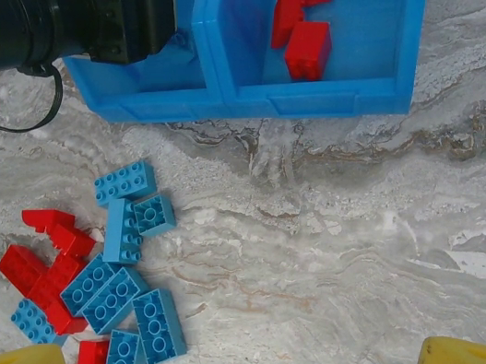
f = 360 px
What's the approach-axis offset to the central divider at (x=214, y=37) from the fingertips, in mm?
Looks like 242 millimeters.
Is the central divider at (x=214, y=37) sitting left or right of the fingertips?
Pretty sure it's left.
